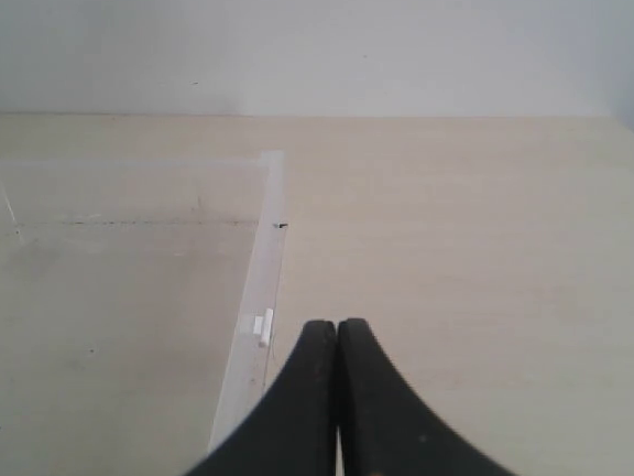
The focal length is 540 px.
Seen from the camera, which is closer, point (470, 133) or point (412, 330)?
point (412, 330)

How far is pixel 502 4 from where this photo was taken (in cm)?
56.0

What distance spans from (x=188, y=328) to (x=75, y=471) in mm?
99

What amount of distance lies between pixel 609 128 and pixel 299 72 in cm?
36.2

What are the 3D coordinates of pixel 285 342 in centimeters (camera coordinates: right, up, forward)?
(-2.0, -6.5, 34.5)

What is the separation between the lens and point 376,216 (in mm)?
456

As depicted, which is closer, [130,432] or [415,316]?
[130,432]

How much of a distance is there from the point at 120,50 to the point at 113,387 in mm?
418

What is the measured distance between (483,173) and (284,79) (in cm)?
24.9

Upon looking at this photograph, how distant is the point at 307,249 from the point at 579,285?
0.657 ft

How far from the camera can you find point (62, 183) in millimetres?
424

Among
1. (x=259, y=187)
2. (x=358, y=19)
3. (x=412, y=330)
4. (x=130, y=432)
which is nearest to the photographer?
(x=130, y=432)

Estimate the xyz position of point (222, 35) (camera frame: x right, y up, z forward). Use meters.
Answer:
(-0.102, 0.220, 0.583)

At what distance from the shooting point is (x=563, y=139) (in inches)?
23.30

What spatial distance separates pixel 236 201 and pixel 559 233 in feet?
0.876

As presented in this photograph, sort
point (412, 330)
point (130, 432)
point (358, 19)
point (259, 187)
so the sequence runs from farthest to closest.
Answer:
1. point (358, 19)
2. point (259, 187)
3. point (412, 330)
4. point (130, 432)

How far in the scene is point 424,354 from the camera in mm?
339

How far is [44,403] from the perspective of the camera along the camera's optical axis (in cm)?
30.2

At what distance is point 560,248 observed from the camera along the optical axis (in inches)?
16.97

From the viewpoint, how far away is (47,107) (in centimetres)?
63.5

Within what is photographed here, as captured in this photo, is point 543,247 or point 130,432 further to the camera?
point 543,247

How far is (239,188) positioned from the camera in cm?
42.8

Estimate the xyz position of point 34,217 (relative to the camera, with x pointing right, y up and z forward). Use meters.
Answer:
(-0.221, 0.016, 0.433)
